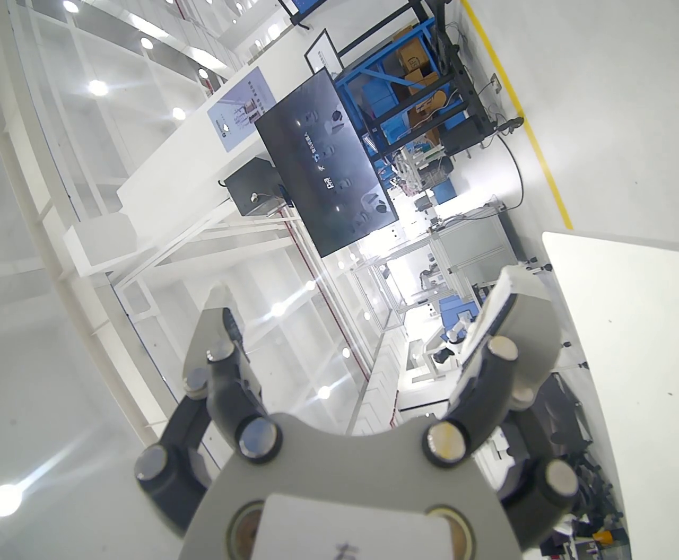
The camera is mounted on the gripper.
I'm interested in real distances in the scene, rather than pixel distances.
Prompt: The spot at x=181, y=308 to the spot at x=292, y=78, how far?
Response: approx. 3.5 m

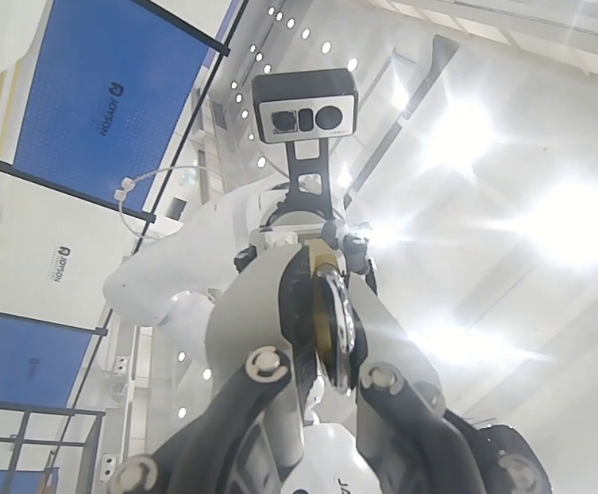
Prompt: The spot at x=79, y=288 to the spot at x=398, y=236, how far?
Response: approx. 4.0 m

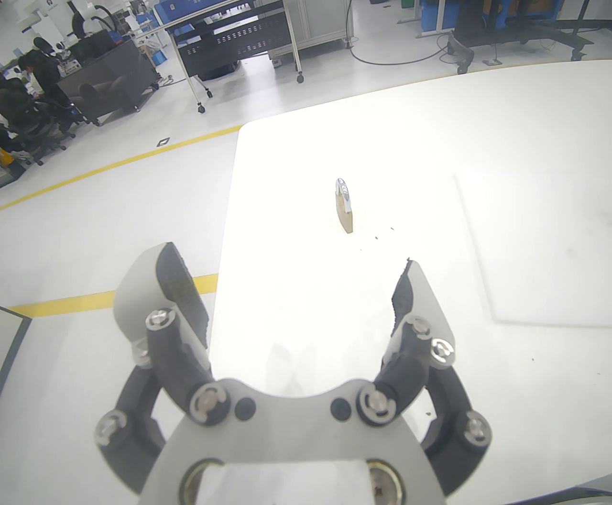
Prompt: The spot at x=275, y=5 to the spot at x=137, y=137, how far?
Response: approx. 1.9 m

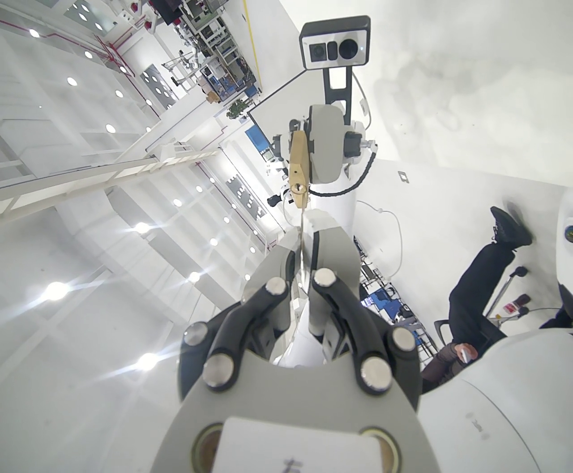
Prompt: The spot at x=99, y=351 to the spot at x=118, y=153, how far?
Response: approx. 3.4 m

